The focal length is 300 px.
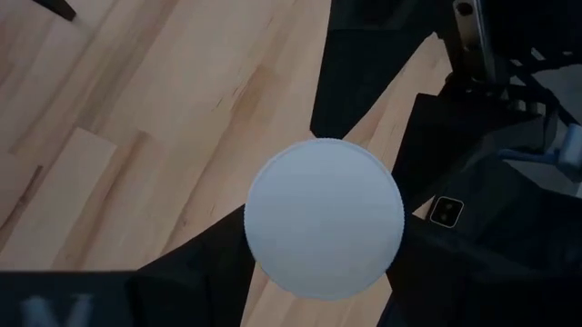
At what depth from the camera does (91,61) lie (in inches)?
11.87

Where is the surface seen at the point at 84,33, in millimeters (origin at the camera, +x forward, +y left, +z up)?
(297, 213, 136)

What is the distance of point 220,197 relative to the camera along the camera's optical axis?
0.36 metres

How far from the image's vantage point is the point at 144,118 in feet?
1.06

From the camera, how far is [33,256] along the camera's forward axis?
298 mm

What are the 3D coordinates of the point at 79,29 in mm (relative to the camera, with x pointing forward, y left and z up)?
(296, 217, 139)

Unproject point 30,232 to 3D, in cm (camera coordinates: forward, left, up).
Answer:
(29.5, 26.6, -6.7)

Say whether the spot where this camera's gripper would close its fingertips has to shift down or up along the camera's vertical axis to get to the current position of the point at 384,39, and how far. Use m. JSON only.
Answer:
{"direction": "up", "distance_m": 0.057}

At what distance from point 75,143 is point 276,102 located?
223 millimetres

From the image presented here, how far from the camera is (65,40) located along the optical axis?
0.29m

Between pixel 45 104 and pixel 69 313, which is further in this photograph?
pixel 45 104

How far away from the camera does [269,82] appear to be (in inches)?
14.39

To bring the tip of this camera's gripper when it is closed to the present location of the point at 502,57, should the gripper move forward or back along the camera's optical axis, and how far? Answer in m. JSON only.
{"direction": "forward", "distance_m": 0.027}

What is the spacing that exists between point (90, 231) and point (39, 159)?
3.46 inches

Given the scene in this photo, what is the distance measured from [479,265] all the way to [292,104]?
1.097ft

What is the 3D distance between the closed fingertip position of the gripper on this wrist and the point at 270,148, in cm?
26.9

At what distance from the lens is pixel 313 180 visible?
0.275ft

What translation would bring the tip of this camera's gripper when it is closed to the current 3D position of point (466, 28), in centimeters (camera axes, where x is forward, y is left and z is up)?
(1.0, -6.1, 7.6)

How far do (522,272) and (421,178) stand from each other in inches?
3.33

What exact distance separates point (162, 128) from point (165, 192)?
0.237 ft

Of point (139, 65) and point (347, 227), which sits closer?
point (347, 227)

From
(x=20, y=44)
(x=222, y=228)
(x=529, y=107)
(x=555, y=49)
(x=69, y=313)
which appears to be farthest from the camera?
(x=20, y=44)

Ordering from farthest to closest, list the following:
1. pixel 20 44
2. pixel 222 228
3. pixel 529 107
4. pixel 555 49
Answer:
pixel 20 44 > pixel 529 107 > pixel 555 49 > pixel 222 228

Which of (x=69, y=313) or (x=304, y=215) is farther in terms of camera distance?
(x=304, y=215)

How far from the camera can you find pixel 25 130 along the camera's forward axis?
0.944ft

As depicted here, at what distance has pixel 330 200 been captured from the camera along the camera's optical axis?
8.3 cm
